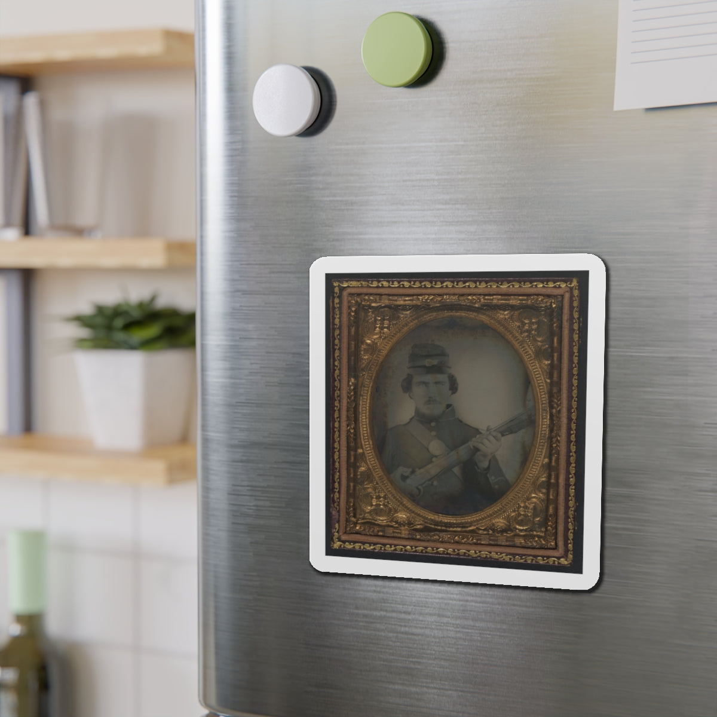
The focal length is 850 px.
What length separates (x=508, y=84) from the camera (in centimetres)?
48

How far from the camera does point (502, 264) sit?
1.60ft

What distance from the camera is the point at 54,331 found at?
128 centimetres

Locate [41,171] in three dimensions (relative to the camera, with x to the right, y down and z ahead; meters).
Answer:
(-0.42, -0.25, 1.12)

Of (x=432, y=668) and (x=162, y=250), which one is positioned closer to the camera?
(x=432, y=668)

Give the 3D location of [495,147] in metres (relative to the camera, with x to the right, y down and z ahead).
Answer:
(0.08, -0.12, 0.49)

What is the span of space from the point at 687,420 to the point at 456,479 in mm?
134

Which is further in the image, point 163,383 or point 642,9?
point 163,383

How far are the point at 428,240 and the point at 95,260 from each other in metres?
0.66

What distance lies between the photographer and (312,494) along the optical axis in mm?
532

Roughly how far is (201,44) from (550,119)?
0.77ft

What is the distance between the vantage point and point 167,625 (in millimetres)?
1242

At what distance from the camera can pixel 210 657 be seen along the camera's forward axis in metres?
0.58

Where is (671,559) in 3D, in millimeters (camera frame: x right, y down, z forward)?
(175, 113, 476)

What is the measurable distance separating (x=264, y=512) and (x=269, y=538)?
0.06 feet

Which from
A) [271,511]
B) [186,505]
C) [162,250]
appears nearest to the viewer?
[271,511]

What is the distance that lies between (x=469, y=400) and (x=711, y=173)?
0.18 m

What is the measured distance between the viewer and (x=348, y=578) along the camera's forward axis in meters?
0.53

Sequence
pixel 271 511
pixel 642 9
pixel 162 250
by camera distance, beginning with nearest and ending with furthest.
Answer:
pixel 642 9 → pixel 271 511 → pixel 162 250

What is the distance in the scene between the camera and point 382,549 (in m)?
0.52

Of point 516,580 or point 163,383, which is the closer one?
point 516,580

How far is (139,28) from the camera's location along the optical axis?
114 centimetres

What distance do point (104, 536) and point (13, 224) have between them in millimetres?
474
